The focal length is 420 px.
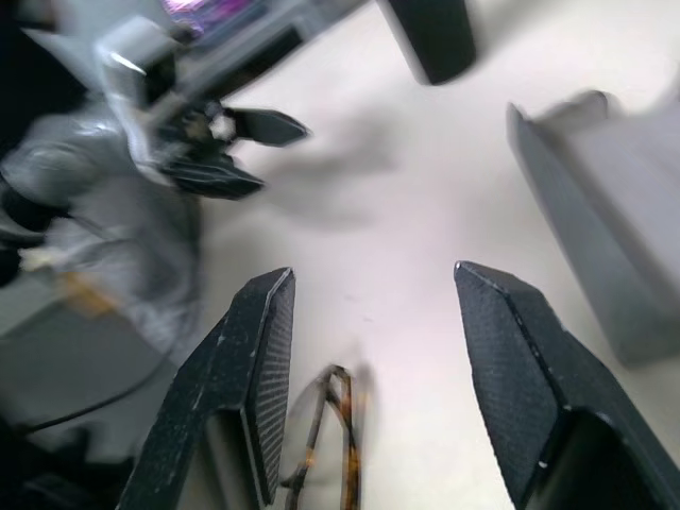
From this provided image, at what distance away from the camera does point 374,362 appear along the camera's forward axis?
0.234 m

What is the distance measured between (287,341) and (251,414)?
0.078 feet

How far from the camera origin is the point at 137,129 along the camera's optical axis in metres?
0.306

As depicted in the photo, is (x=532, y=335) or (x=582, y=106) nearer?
(x=532, y=335)

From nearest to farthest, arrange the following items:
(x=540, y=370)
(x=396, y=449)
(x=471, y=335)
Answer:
(x=540, y=370) < (x=471, y=335) < (x=396, y=449)

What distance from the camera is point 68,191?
1.209 feet

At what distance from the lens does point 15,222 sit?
0.395m

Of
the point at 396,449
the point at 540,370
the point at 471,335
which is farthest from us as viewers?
the point at 396,449

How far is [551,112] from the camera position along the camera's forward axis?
0.254 metres

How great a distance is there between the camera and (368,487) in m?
0.194

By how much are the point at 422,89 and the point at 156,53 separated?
240 mm

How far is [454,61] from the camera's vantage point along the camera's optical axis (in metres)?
0.372

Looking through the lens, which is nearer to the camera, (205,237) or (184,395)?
(184,395)

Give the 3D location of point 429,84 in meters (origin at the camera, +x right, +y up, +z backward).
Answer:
(0.087, 0.155, -0.386)

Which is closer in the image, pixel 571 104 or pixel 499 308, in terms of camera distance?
pixel 499 308

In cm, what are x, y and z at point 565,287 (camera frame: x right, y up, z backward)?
(11.1, -1.7, -20.2)

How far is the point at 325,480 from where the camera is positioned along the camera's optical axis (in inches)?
8.12

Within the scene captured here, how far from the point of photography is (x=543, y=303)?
0.237 feet

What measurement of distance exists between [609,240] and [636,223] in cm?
4.8

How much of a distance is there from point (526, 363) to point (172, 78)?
0.316m

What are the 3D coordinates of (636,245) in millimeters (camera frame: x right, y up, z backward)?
(138, 3, -190)

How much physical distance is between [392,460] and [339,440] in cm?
3.2

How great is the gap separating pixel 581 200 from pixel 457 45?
0.787 feet
